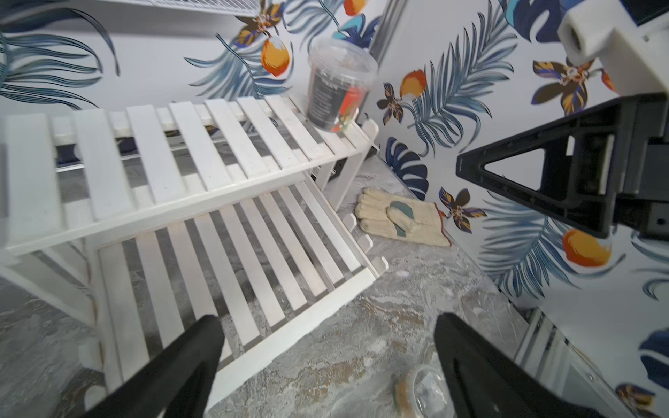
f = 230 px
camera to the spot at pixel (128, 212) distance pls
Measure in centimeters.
14.4cm.

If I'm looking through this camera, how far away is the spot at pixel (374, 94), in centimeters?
77.6cm.

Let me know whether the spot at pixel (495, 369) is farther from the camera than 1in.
Yes.

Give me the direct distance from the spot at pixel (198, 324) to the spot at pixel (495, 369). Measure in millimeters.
98mm.

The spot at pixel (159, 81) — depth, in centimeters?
44.8cm.

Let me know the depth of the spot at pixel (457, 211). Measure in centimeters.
66.7cm.

